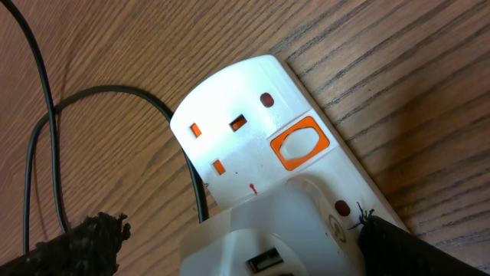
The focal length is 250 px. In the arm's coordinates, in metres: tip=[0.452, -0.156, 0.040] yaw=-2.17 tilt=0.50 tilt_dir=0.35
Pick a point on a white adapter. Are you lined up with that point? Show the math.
White adapter: pixel (260, 245)
Where the gripper would land: (242, 228)
Error right in the picture ≈ 0.011 m
Error up in the picture ≈ 0.002 m
Picture right, in the arm's axes = (cos(yaw), sin(yaw)) = (cos(-2.17), sin(-2.17)) = (-0.564, -0.826)
Picture up, in the arm's axes = (-sin(yaw), cos(yaw)) = (0.826, -0.564)
Move = error right * picture right + error up * picture up = 0.011 * (-0.564, -0.826) + 0.002 * (0.826, -0.564) = (-0.005, -0.010) m
Goal = tip + move = (0.452, -0.156) + (-0.005, -0.010) = (0.447, -0.166) m
Distance to move = sqrt((-0.005)^2 + (-0.010)^2) = 0.011 m
Lined up (within 0.02 m)? 0.011 < 0.02, so yes
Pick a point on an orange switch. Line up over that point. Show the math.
Orange switch: pixel (298, 143)
Where the gripper would land: (242, 228)
Error right in the picture ≈ 0.016 m
Error up in the picture ≈ 0.030 m
Picture right, in the arm's axes = (cos(yaw), sin(yaw)) = (cos(-2.17), sin(-2.17)) = (-0.564, -0.826)
Picture up, in the arm's axes = (-sin(yaw), cos(yaw)) = (0.826, -0.564)
Move = error right * picture right + error up * picture up = 0.016 * (-0.564, -0.826) + 0.030 * (0.826, -0.564) = (0.016, -0.030) m
Goal = tip + move = (0.452, -0.156) + (0.016, -0.030) = (0.468, -0.186) m
Distance to move = sqrt(0.016^2 + (-0.030)^2) = 0.034 m
Already lined up (within 0.02 m)? 0.034 >= 0.02, so no
